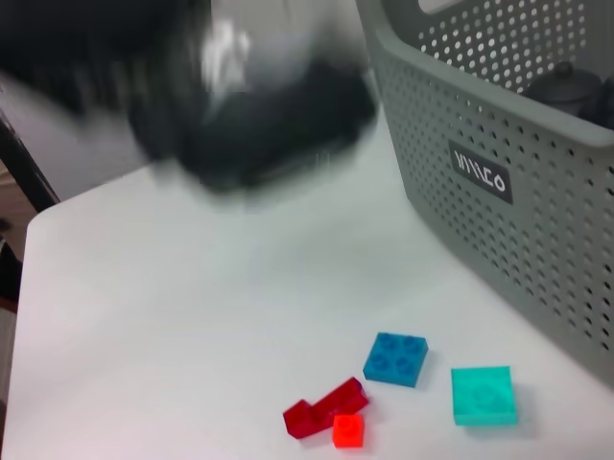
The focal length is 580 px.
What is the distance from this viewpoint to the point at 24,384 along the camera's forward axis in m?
0.45

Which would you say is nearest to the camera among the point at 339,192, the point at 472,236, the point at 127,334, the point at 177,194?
the point at 472,236

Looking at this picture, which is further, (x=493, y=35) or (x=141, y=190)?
(x=141, y=190)

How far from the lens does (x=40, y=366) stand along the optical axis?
46.1 centimetres

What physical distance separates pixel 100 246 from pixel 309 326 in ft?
0.90

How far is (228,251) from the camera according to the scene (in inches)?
20.03

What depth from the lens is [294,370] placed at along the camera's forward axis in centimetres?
38.0

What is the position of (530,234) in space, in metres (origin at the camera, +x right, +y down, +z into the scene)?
(0.109, 0.001, 0.295)

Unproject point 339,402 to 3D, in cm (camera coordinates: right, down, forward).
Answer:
(1.5, 9.8, 33.7)

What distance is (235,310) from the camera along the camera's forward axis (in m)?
0.44

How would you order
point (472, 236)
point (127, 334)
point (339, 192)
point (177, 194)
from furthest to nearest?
point (177, 194), point (339, 192), point (127, 334), point (472, 236)

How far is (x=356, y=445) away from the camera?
320 millimetres

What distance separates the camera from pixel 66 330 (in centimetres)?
48.7

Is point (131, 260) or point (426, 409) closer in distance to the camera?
point (426, 409)

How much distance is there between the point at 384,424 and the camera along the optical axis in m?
0.33

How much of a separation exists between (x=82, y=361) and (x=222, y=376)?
0.418 ft

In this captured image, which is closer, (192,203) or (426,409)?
(426,409)

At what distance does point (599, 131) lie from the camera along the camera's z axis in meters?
0.21

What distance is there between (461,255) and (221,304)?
187mm

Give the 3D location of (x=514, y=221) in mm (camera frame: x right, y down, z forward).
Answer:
(104, -6, 302)

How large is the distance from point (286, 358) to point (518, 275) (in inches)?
6.27

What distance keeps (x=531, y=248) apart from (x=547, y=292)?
27 millimetres

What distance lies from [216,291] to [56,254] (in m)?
0.22
